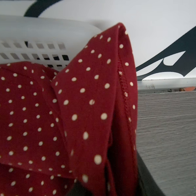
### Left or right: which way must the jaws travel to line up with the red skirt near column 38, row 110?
Left for the red skirt near column 38, row 110.

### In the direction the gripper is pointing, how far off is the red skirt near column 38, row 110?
Approximately 1.9 in.

